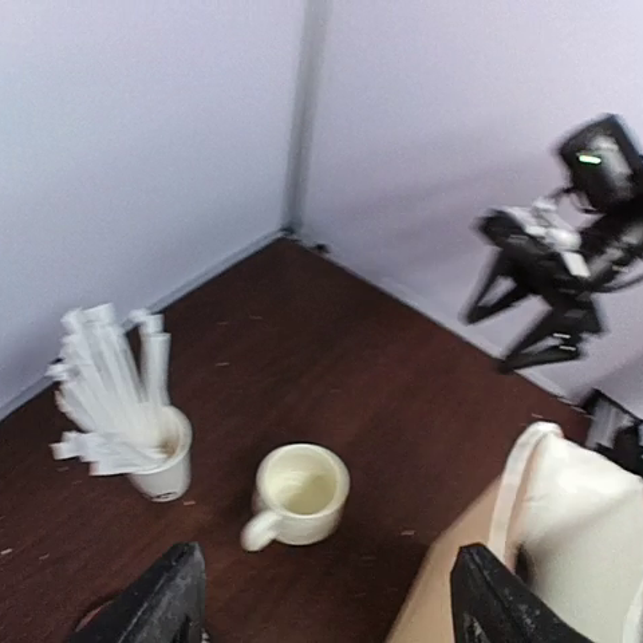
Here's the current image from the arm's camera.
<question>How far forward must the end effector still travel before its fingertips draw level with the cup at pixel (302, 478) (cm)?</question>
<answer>34.1 cm</answer>
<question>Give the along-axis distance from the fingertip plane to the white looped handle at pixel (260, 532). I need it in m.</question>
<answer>0.247 m</answer>
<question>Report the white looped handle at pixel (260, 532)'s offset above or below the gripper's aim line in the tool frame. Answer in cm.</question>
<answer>27.7 cm down</answer>
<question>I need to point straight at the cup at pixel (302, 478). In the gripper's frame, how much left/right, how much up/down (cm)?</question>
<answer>3.1 cm to the left; 28.4 cm down</answer>
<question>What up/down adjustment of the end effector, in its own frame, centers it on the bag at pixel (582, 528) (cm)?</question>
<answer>19.8 cm down</answer>
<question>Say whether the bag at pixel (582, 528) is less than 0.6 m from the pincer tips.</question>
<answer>yes</answer>
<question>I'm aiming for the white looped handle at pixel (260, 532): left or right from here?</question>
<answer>left</answer>
